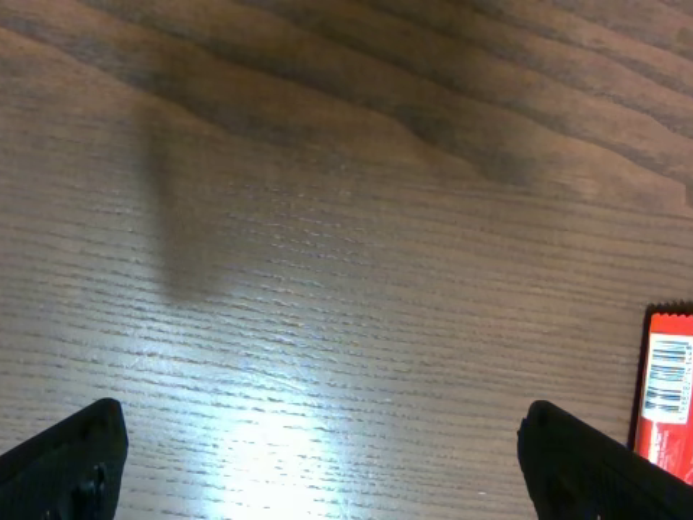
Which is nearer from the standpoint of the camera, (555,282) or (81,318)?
(81,318)

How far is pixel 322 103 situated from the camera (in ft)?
0.478

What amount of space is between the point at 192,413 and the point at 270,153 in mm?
92

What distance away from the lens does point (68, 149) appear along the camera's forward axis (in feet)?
0.446

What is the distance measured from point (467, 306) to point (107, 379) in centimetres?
12.6

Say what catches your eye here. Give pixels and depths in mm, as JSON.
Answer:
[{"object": "red stick", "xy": [677, 382], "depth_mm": 177}]

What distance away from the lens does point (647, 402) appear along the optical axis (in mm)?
180

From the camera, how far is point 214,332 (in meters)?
0.155

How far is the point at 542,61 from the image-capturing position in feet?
0.507

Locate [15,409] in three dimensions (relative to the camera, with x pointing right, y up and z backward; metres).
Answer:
(-0.111, -0.050, -0.149)

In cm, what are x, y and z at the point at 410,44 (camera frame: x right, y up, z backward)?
(2.0, 6.7, -14.7)

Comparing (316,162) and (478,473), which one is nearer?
(316,162)

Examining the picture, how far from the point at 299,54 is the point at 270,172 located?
0.037 metres

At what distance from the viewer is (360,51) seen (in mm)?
144

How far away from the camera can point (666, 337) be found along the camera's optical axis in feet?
0.581

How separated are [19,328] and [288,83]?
116 mm

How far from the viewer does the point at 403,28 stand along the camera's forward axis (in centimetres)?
14.5

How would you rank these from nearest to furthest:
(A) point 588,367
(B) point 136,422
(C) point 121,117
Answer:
1. (C) point 121,117
2. (B) point 136,422
3. (A) point 588,367
